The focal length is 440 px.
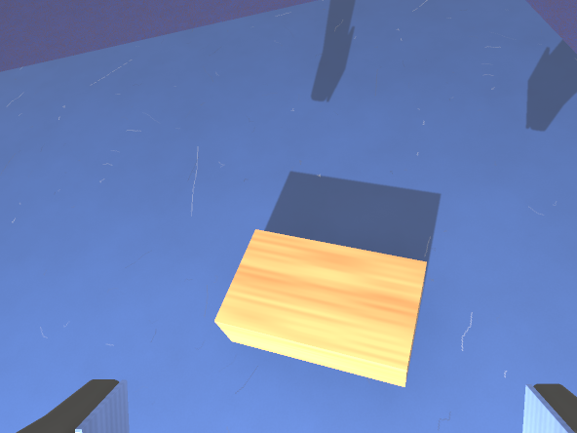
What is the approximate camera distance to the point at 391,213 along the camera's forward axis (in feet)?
0.871

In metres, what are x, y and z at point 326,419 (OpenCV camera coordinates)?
(0.018, 0.095, 0.207)

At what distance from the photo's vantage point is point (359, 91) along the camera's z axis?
0.335m

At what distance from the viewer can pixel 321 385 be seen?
0.216m

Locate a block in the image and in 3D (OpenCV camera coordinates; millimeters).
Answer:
[326,304], at (18, 42, 209)

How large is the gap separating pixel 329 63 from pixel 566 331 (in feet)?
0.858

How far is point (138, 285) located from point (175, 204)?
6.0 centimetres

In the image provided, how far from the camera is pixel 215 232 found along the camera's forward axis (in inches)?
11.13

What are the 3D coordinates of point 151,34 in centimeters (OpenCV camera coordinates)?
(-61.0, -81.7, 202.9)

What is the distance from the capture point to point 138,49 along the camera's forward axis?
1.390ft

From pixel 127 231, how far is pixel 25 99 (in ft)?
0.654

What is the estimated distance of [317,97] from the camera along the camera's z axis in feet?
1.116

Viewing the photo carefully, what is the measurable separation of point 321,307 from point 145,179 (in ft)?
0.577

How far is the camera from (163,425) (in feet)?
0.726

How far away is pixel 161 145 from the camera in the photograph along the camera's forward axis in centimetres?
34.0
